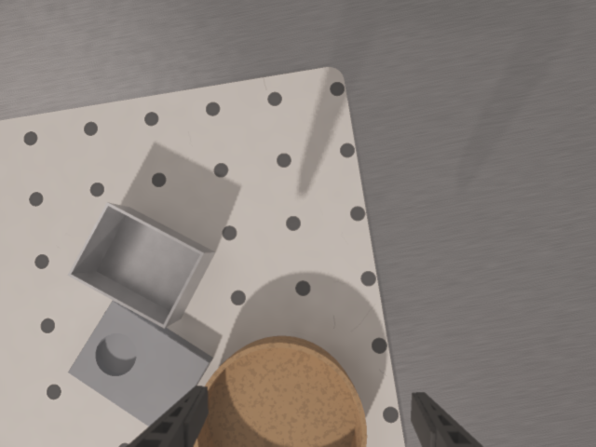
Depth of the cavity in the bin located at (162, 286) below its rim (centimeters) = 2.3
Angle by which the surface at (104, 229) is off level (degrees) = 90
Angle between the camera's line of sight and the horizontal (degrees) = 86
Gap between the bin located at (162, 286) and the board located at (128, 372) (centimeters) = 0.7
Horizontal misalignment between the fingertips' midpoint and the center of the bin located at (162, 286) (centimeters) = 12.0
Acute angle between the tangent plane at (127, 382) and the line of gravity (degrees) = 90
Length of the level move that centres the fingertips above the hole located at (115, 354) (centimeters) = 12.2
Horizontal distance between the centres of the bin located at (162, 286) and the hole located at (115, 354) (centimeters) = 6.1
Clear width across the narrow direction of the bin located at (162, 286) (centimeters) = 4.6
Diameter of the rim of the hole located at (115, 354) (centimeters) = 2.7
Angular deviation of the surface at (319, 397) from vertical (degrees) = 90
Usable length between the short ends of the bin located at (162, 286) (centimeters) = 6.4
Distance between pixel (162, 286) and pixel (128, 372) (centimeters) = 5.6
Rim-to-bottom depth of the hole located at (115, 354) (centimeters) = 0.5
